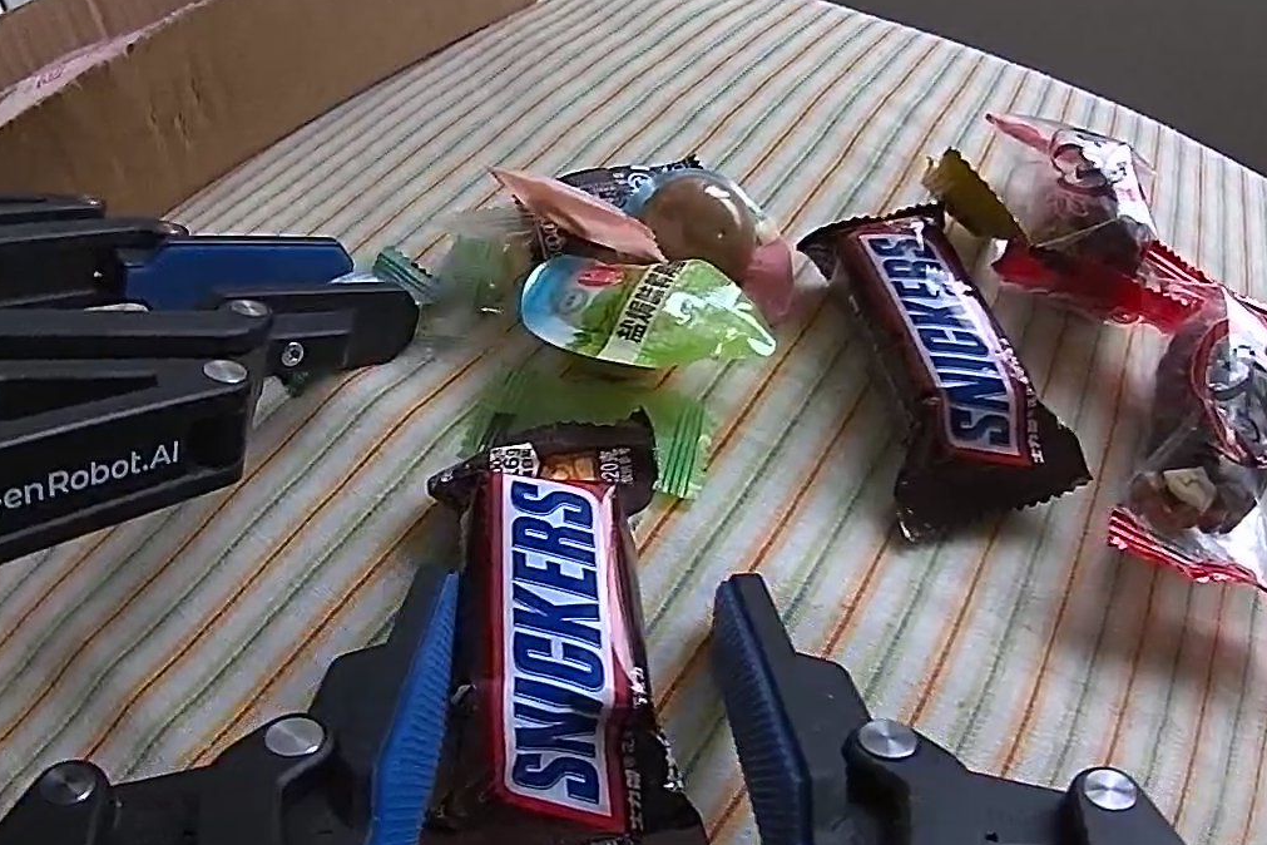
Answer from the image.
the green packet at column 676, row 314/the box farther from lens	the box
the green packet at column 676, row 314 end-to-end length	4.9 centimetres
